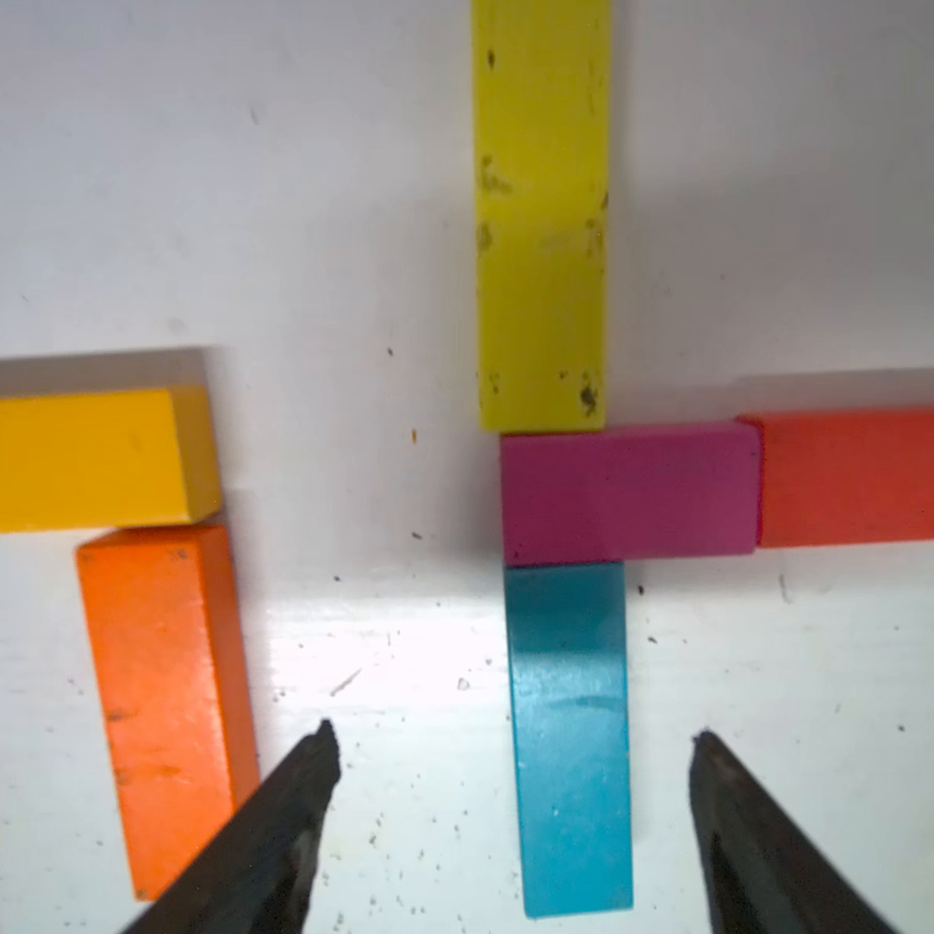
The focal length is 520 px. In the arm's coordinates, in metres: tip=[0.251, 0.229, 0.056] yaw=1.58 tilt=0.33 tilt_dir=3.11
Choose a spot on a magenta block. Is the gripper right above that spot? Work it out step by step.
Magenta block: at (629, 494)
Going straight down, the gripper lands at: (499, 639)
Gap right in the image ≈ 0.030 m
Gap up in the image ≈ 0.040 m
Image right, in the arm's axes = (cos(yaw), sin(yaw)) = (cos(1.58), sin(1.58)) = (-0.009, 1.000)
Image up, in the arm's axes = (-sin(yaw), cos(yaw)) = (-1.000, -0.009)
Move = gap right × image right + gap up × image up = 0.030 × (-0.009, 1.000) + 0.040 × (-1.000, -0.009) = (-0.040, 0.030) m
New position = tip + move = (0.251, 0.229) + (-0.040, 0.030) = (0.211, 0.259) m
Distance to move = √((-0.040)² + 0.030²) = 0.050 m
Lined up (within 0.02 m)? 0.050 ≥ 0.02, so no
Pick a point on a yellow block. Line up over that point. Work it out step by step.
Yellow block: at (543, 209)
Going straight down, the gripper lands at: (499, 639)
Gap right in the image ≈ 0.009 m
Gap up in the image ≈ 0.098 m
Image right, in the arm's axes = (cos(yaw), sin(yaw)) = (cos(1.58), sin(1.58)) = (-0.009, 1.000)
Image up, in the arm's axes = (-sin(yaw), cos(yaw)) = (-1.000, -0.009)
Move = gap right × image right + gap up × image up = 0.009 × (-0.009, 1.000) + 0.098 × (-1.000, -0.009) = (-0.098, 0.008) m
New position = tip + move = (0.251, 0.229) + (-0.098, 0.008) = (0.153, 0.237) m
Distance to move = √((-0.098)² + 0.008²) = 0.098 m
Lined up already (within 0.02 m)? 0.098 ≥ 0.02, so no
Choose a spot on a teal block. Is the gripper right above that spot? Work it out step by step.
Teal block: at (570, 728)
Going straight down, the gripper lands at: (499, 639)
Gap right in the image ≈ 0.018 m
Gap up in the image ≈ -0.016 m
Image right, in the arm's axes = (cos(yaw), sin(yaw)) = (cos(1.58), sin(1.58)) = (-0.009, 1.000)
Image up, in the arm's axes = (-sin(yaw), cos(yaw)) = (-1.000, -0.009)
Move = gap right × image right + gap up × image up = 0.018 × (-0.009, 1.000) + (-0.016) × (-1.000, -0.009) = (0.016, 0.018) m
New position = tip + move = (0.251, 0.229) + (0.016, 0.018) = (0.267, 0.247) m
Distance to move = √(0.016² + 0.018²) = 0.024 m
Lined up (within 0.02 m)? 0.024 ≥ 0.02, so no
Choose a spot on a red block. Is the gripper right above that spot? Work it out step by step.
Red block: at (881, 475)
Going straight down, the gripper lands at: (499, 639)
Gap right in the image ≈ 0.088 m
Gap up in the image ≈ 0.044 m
Image right, in the arm's axes = (cos(yaw), sin(yaw)) = (cos(1.58), sin(1.58)) = (-0.009, 1.000)
Image up, in the arm's axes = (-sin(yaw), cos(yaw)) = (-1.000, -0.009)
Move = gap right × image right + gap up × image up = 0.088 × (-0.009, 1.000) + 0.044 × (-1.000, -0.009) = (-0.045, 0.088) m
New position = tip + move = (0.251, 0.229) + (-0.045, 0.088) = (0.206, 0.317) m
Distance to move = √((-0.045)² + 0.088²) = 0.099 m
Lined up (within 0.02 m)? 0.099 ≥ 0.02, so no
